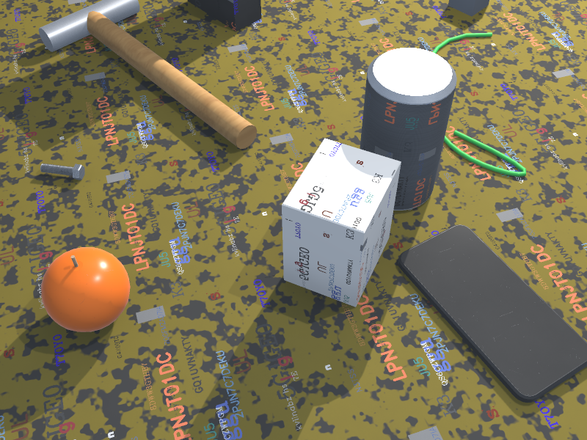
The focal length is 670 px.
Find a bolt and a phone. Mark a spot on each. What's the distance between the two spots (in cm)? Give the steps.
Bolt: pixel (59, 169), depth: about 59.0 cm
Phone: pixel (495, 312), depth: about 49.1 cm
Gap across the image: about 37.1 cm
Depth gap = 59.0 - 49.1 = 9.9 cm
Total distance = sqrt(gap across the image^2 + depth gap^2) = sqrt(37.1^2 + 9.9^2) = 38.4 cm
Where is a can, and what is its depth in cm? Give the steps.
Location: (409, 117)
Opposite edges: (362, 119), (444, 137)
Apparent span = sqrt((444 - 362)^2 + (137 - 119)^2) = 84 px
True span: about 6.4 cm
Distance from the camera = focal length * true span / apparent span = 670 * 6.4 / 84 = 51.0 cm
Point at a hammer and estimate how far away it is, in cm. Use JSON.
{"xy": [147, 64], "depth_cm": 66.6}
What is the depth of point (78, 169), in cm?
58.5
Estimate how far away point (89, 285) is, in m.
0.455
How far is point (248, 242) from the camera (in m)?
0.546
